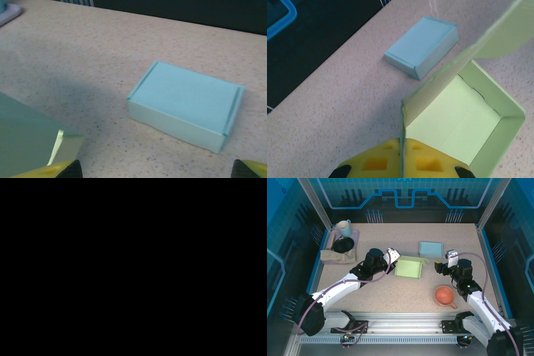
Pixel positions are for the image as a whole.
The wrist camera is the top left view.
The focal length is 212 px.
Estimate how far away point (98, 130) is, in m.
0.33
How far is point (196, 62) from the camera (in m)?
0.43
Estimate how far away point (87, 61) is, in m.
0.45
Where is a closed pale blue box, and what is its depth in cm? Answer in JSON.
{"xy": [185, 104], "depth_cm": 30.6}
